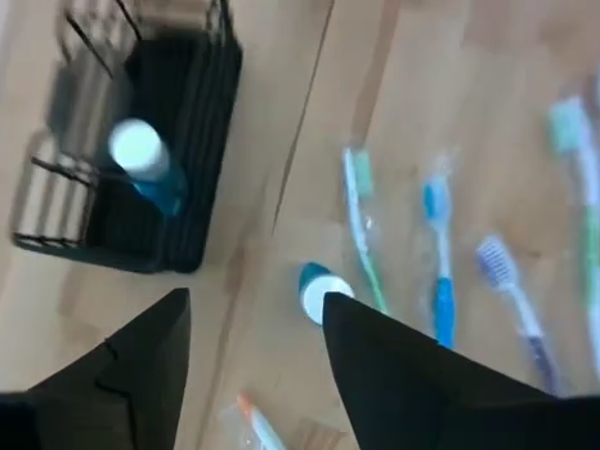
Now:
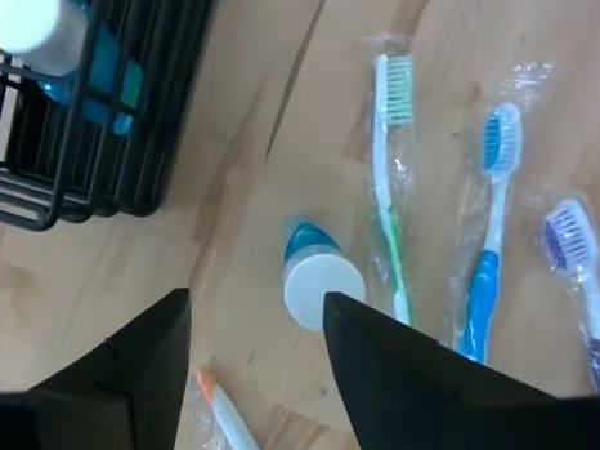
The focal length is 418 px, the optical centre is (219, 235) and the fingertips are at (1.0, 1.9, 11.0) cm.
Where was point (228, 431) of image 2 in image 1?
[265, 442]
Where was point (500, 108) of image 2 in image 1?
[432, 179]
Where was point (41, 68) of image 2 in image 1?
[142, 178]
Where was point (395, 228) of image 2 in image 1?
[373, 266]
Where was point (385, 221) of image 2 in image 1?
[365, 261]
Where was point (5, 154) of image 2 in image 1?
[84, 234]
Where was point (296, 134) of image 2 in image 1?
[294, 207]
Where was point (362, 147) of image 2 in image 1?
[341, 212]
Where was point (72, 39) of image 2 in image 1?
[164, 160]
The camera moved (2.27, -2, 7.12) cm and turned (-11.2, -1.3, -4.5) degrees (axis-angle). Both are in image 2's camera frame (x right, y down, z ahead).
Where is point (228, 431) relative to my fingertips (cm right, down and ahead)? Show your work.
In image 1: (265, 442)
Lens distortion: small
With the camera's turn undone = (265, 442) rotated by (11.2, 1.3, 4.5) degrees = (259, 352)
Shift in y = 352 - 431 = -79 px
Pixels from centre = 352 - 235 = 117 px
Depth = (focal length × move down - pixels from centre × move ahead) / shift = (418 × (-2) - 117 × 7.12) / (-79) = (-836 - 833.04) / (-79) = -1669.04 / (-79) = 21.1 cm
Right of the camera = (x - centre x) × depth / focal length = (228 - 219) × 21.1 / 418 = 0.5 cm
Down from the camera = (y - centre y) × depth / focal length = (431 - 235) × 21.1 / 418 = 9.9 cm
Offset = (right, down, depth) - fingertips = (0.5, 9.9, 21.1) - (1.0, 1.9, 11.0) = (-0.5, 8.0, 10.1) cm
Between the fingers? no
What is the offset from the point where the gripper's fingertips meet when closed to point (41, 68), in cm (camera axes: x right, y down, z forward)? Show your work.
In image 1: (142, 178)
Lens distortion: small
With the camera's turn undone = (142, 178) rotated by (11.2, 1.3, 4.5) degrees = (156, 86)
Shift in x = 156 - 41 = 115 px
Pixels from centre = 156 - 219 = -63 px
Depth = (focal length × move right - pixels from centre × move ahead) / shift = (418 × 2.27 - (-63) × 7.12) / 115 = (948.86 - (-448.56)) / 115 = 1397.42 / 115 = 12.2 cm
Right of the camera = (x - centre x) × depth / focal length = (41 - 219) × 12.2 / 418 = -5.2 cm
Down from the camera = (y - centre y) × depth / focal length = (68 - 235) × 12.2 / 418 = -4.9 cm
Offset = (right, down, depth) - fingertips = (-5.2, -4.9, 12.2) - (1.0, 1.9, 11.0) = (-6.2, -6.8, 1.2) cm
Between the fingers? no
